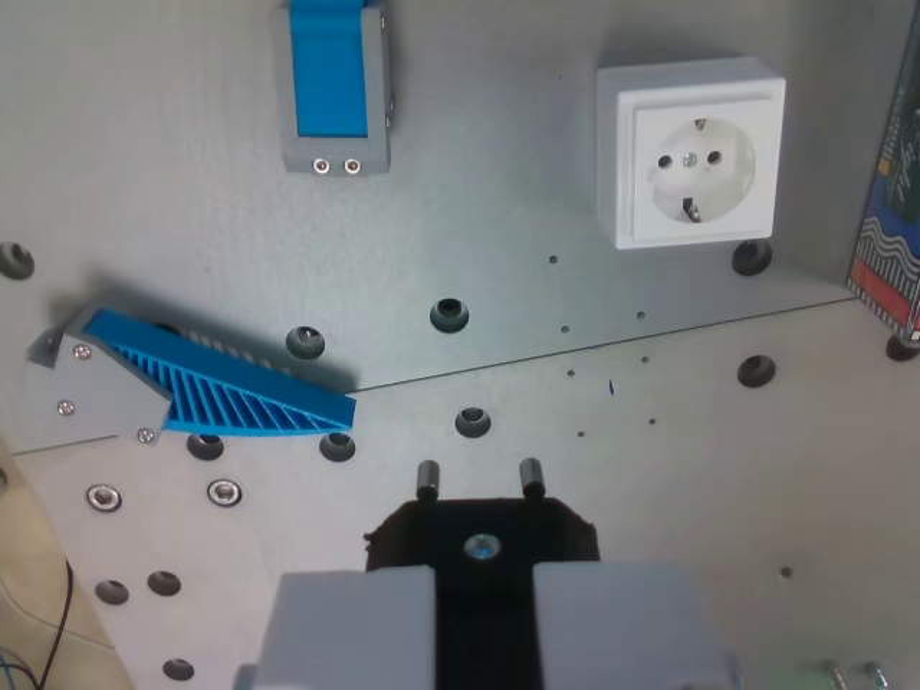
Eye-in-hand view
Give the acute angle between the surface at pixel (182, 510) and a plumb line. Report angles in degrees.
90
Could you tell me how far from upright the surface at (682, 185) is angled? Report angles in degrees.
82
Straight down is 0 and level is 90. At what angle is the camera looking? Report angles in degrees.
28
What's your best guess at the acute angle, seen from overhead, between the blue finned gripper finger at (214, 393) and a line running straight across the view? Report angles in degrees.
24
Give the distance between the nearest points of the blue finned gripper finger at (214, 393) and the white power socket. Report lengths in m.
0.145
